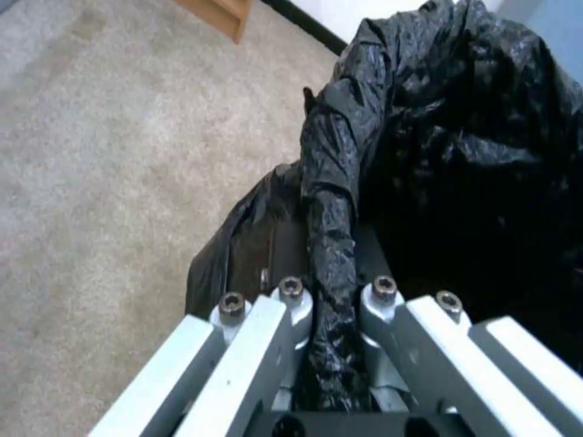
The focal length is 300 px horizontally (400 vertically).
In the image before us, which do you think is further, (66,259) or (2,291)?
(66,259)

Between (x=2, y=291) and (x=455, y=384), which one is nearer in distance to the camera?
(x=455, y=384)

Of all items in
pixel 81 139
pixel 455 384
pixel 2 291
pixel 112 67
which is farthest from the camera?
pixel 112 67

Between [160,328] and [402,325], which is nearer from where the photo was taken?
[402,325]

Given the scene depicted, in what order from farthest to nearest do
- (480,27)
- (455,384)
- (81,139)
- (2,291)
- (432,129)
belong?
(81,139), (2,291), (432,129), (480,27), (455,384)

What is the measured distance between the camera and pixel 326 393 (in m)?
0.085

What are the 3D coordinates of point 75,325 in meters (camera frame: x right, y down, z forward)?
(-0.268, 0.101, 0.363)

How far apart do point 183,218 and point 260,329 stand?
0.472 meters

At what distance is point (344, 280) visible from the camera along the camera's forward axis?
92 millimetres

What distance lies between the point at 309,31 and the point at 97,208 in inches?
37.81

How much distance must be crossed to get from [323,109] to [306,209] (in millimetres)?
34

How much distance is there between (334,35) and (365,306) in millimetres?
1220

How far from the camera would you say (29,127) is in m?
0.449

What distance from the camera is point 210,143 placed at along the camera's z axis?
0.625 m

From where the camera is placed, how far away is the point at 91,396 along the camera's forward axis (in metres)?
0.339

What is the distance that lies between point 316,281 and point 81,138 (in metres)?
0.540

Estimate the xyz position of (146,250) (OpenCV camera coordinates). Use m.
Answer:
(-0.224, 0.038, 0.451)

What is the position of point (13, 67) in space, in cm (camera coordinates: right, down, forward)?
(-45.8, -18.4, 48.3)

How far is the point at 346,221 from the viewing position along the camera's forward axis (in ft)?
0.336

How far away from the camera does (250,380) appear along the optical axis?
0.062 meters

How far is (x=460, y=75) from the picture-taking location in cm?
16.4

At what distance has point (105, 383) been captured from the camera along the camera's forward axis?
0.350 meters

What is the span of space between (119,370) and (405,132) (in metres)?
0.383
